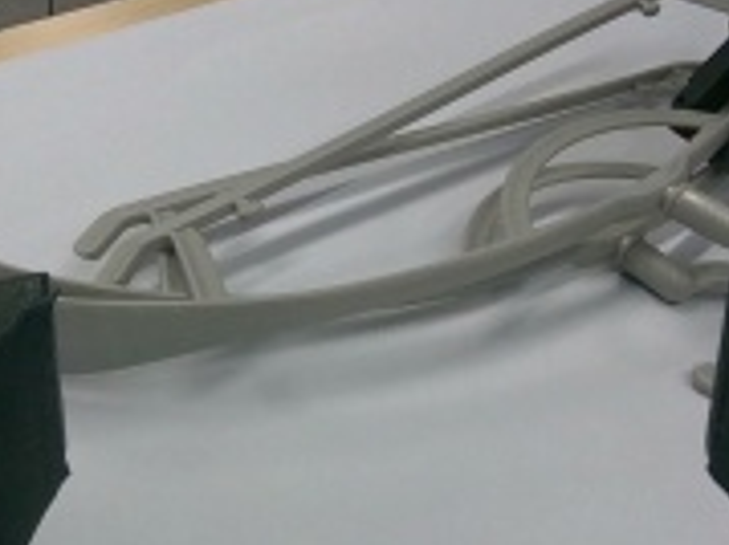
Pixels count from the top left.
What distance is the spot at (x=454, y=274) from the camera at?
29.1 cm
depth of the spot at (x=645, y=237)
34.2 cm
From the spot at (x=706, y=339), how far is the spot at (x=645, y=237)?
5.3 cm
Tell me the distance from the viewpoint to the spot at (x=568, y=457).
25.6 cm
the depth at the spot at (x=164, y=87)?
44.3 cm
Work out how far the spot at (x=706, y=339) is from the camera's viewpoint.
30.3 cm
